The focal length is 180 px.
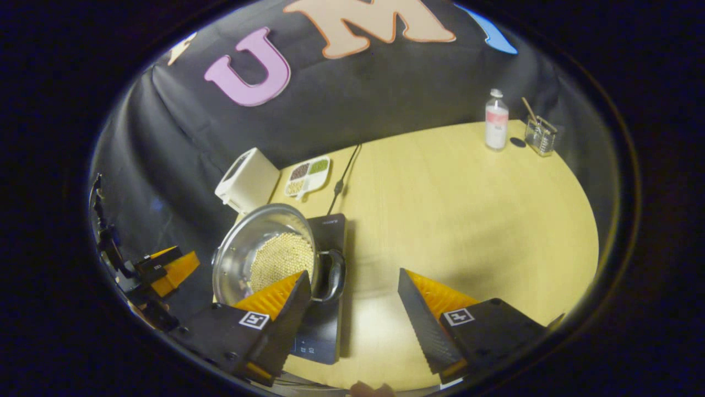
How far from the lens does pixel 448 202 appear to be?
0.32m

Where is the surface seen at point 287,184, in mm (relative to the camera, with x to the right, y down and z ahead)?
(-209, -66, 524)

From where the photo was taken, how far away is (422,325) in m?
0.08

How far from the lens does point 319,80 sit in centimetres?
36.6

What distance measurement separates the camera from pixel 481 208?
0.28 meters

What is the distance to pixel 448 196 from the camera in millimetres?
327

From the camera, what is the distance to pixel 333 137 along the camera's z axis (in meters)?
0.55

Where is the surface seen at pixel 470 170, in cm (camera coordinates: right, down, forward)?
(27.4, -8.6, 34.2)

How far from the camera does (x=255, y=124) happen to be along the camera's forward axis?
0.47m

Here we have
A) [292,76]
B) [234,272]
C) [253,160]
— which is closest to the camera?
[234,272]

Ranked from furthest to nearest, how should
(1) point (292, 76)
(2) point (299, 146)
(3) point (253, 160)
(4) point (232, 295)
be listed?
(2) point (299, 146), (3) point (253, 160), (1) point (292, 76), (4) point (232, 295)

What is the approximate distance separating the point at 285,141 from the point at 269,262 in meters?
0.46

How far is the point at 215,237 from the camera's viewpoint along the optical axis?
0.59 metres

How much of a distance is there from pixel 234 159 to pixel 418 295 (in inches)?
28.04

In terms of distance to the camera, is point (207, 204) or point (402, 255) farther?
point (207, 204)

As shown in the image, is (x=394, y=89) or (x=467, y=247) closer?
(x=467, y=247)

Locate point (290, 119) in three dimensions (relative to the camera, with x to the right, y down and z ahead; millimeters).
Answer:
(-201, -299, 478)

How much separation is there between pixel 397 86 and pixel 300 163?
1.498 feet

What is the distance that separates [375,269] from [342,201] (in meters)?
0.20

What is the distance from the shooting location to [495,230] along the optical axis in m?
0.24

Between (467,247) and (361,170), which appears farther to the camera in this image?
(361,170)

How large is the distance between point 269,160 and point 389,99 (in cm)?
49.0

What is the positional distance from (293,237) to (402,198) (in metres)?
0.24
